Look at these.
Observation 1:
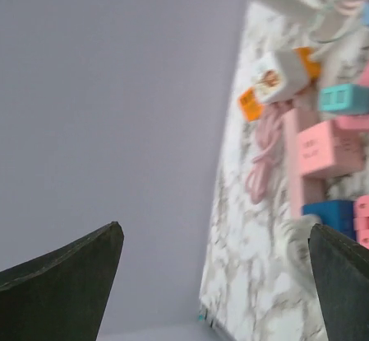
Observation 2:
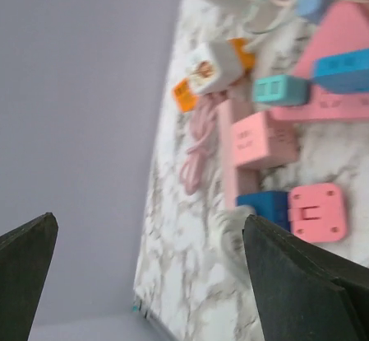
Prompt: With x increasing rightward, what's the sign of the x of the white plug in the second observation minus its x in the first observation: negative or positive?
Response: negative

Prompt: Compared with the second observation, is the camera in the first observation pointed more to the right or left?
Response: left

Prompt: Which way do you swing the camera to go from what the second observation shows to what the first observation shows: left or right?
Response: left

